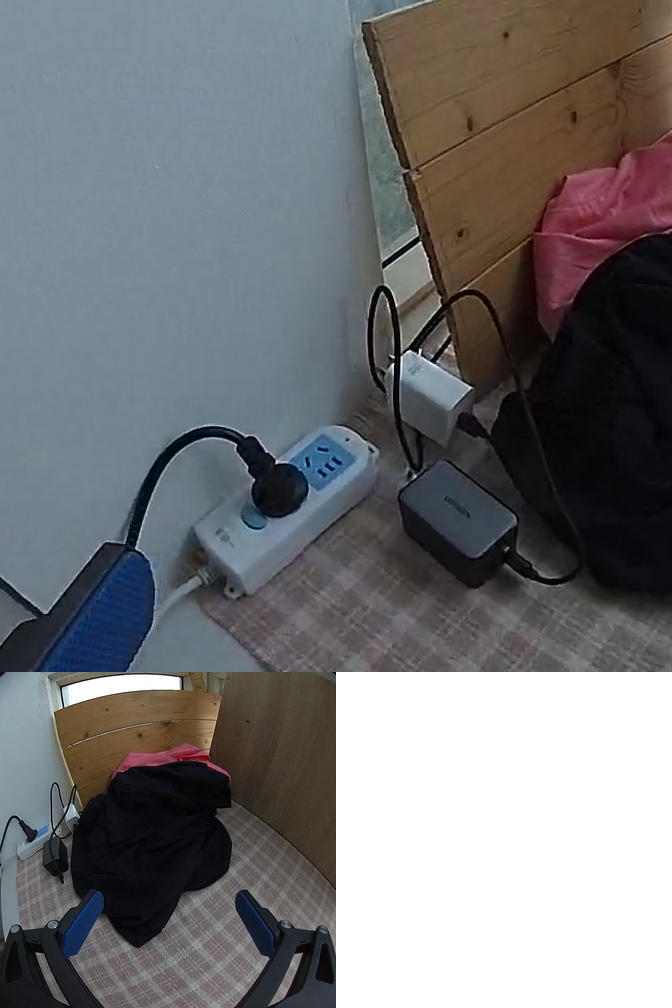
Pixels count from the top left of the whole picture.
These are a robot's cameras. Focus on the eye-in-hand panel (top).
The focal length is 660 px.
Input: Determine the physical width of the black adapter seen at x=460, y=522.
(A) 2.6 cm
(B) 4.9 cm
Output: (B)
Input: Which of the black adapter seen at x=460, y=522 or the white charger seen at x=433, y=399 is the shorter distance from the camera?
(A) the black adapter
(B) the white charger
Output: (A)
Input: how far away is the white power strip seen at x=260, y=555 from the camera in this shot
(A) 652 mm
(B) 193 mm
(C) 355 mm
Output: (C)
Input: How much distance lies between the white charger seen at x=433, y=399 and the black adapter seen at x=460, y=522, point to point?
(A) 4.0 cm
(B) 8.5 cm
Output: (B)
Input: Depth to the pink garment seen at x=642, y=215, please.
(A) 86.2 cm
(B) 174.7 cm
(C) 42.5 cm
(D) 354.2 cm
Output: (C)
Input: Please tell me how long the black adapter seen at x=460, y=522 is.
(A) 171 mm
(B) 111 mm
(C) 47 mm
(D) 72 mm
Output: (D)
